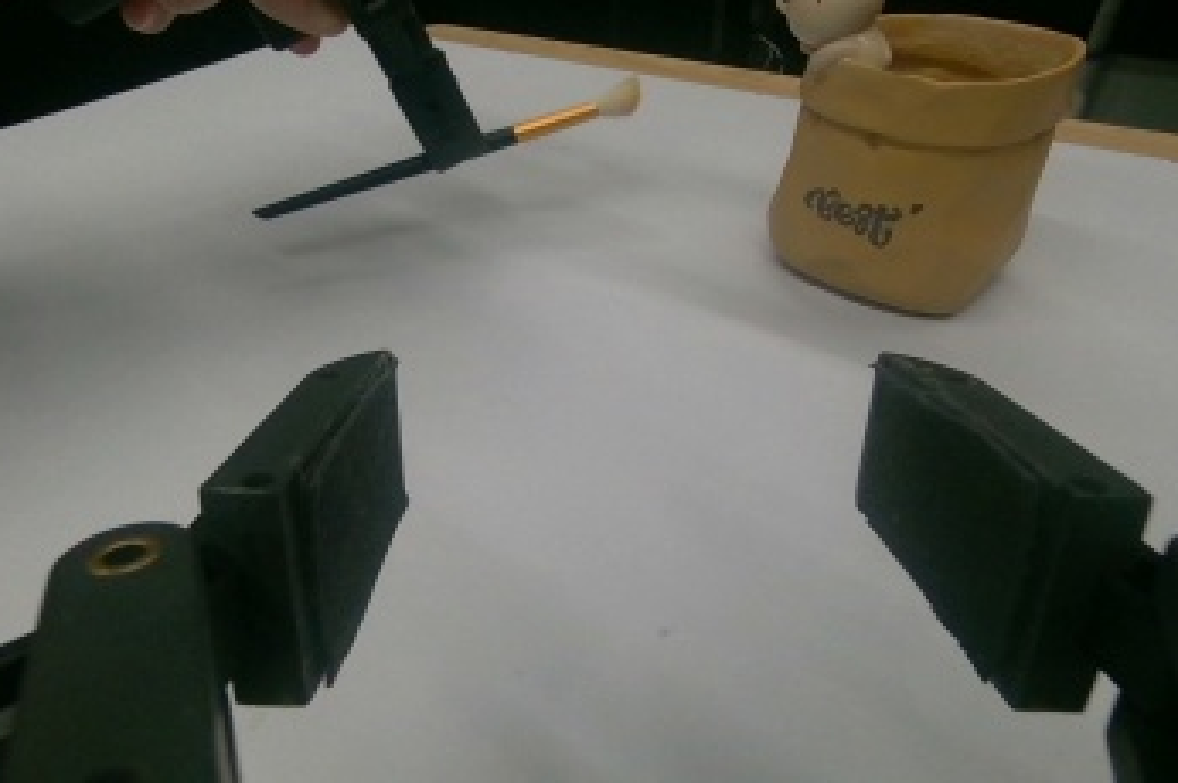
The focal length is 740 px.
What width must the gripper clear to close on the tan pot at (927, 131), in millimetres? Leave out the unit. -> 73
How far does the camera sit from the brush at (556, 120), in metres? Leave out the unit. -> 0.313
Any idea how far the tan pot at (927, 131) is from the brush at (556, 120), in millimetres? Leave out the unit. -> 155
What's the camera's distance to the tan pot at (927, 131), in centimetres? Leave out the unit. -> 20.7
